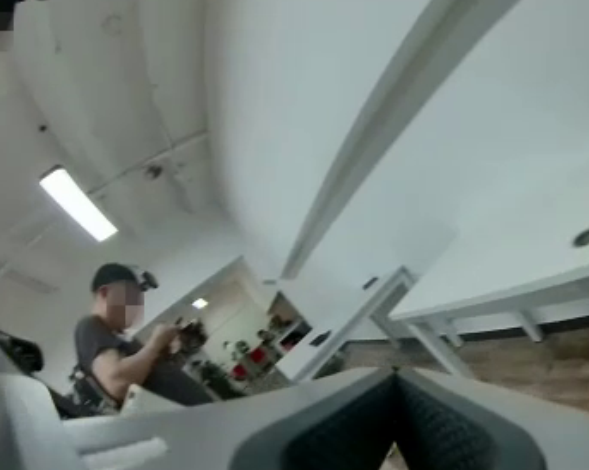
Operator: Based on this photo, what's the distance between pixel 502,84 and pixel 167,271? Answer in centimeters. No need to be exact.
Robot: Approximately 410cm.
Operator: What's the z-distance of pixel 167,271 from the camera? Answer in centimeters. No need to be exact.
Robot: Approximately 374cm.
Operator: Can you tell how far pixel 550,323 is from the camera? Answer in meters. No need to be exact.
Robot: Approximately 0.79m.
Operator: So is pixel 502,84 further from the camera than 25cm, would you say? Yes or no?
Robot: Yes.
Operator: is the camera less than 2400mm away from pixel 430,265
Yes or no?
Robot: Yes.
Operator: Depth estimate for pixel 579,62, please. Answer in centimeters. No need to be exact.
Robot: Approximately 34cm.
